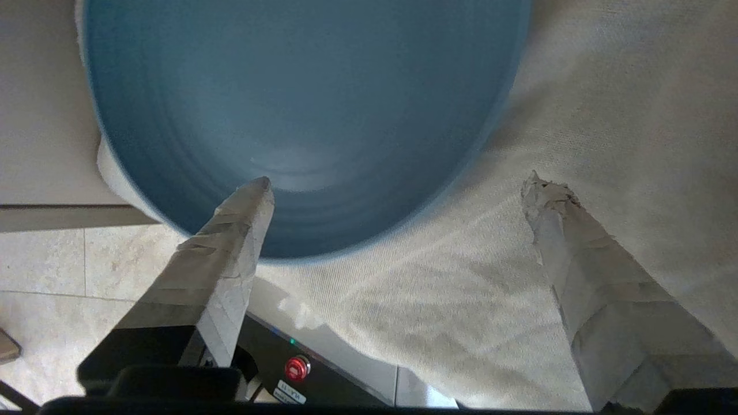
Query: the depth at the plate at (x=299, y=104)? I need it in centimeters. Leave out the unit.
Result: 16.5
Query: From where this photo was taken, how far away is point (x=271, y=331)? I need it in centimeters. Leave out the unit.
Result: 46.5
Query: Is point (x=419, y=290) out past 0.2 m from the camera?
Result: no
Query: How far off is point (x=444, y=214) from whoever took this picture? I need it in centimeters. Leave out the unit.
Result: 14.8
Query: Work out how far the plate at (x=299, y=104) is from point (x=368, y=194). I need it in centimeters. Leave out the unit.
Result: 5.3
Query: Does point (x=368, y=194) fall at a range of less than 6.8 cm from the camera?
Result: no
